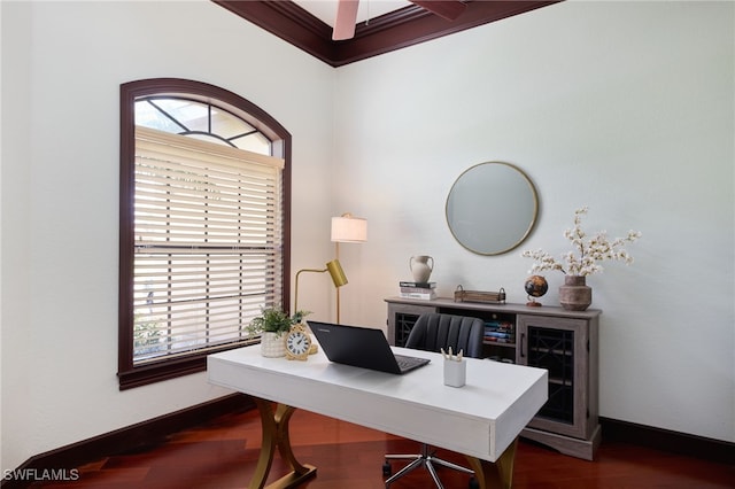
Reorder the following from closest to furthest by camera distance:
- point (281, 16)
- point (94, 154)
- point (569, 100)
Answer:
point (94, 154) → point (569, 100) → point (281, 16)

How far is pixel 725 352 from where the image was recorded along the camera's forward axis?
2.67m

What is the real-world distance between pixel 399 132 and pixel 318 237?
1.26m

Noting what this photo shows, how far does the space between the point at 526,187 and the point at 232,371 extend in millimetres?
2459

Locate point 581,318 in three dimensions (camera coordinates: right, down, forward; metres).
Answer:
(1.33, 0.46, 2.71)

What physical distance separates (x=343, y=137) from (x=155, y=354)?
8.53ft

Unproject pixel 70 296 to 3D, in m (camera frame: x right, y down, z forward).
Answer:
(-1.72, 0.30, 2.53)

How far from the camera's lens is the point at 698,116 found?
2.77 meters

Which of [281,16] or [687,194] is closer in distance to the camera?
[687,194]

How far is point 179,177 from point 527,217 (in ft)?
8.48

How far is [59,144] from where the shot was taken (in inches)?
97.3

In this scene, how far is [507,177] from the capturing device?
11.2 feet

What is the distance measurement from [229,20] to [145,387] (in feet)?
9.12

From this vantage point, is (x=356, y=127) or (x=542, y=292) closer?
(x=542, y=292)

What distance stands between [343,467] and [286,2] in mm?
3577

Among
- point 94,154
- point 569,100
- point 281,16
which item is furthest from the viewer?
point 281,16

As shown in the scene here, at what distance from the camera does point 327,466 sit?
101 inches

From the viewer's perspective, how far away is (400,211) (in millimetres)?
3971

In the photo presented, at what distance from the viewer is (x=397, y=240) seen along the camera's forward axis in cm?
396

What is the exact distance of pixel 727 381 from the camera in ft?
8.75

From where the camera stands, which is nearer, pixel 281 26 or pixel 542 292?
pixel 542 292

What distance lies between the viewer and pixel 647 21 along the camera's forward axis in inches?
115

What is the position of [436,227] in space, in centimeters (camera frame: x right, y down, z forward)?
(60, -14, 375)
